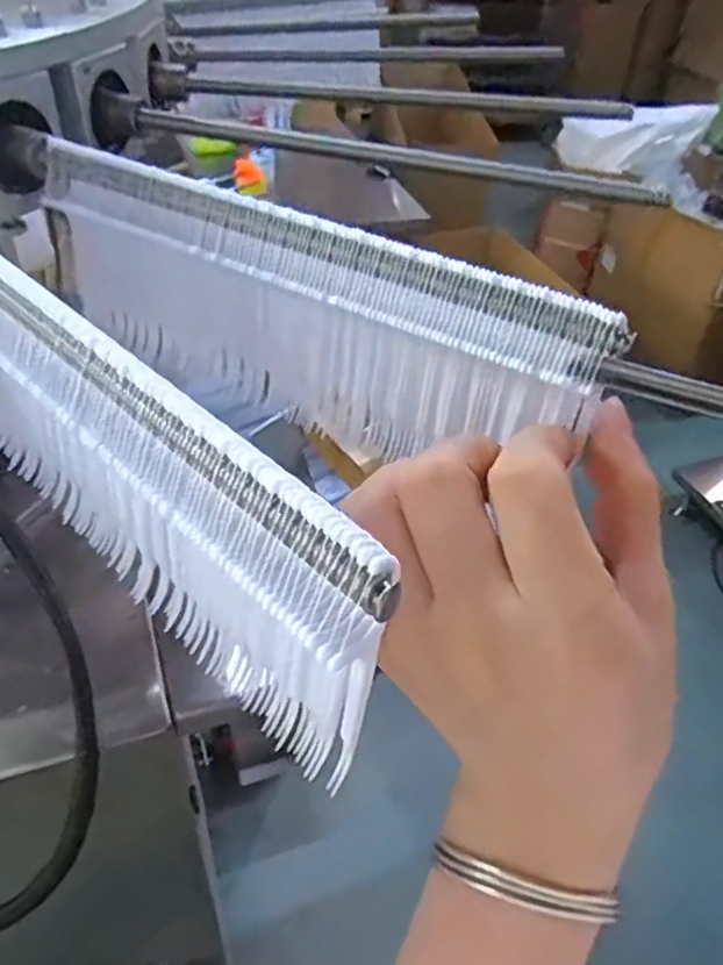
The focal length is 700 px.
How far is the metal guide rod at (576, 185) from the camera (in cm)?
27.8
